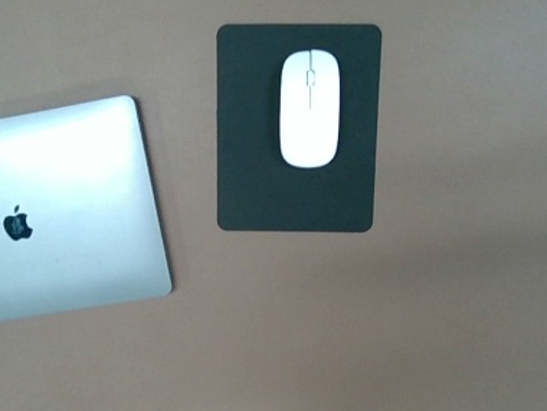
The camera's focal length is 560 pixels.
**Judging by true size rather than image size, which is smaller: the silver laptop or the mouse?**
mouse

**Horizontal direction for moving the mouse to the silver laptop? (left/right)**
left

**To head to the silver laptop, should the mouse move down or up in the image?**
down

